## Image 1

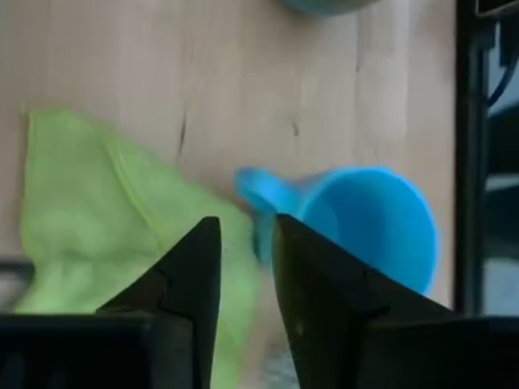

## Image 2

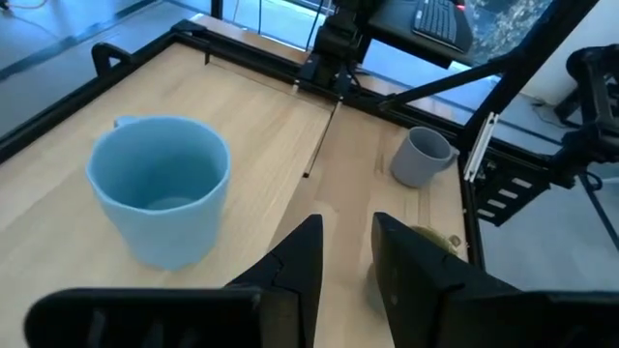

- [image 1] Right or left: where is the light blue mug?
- Right.
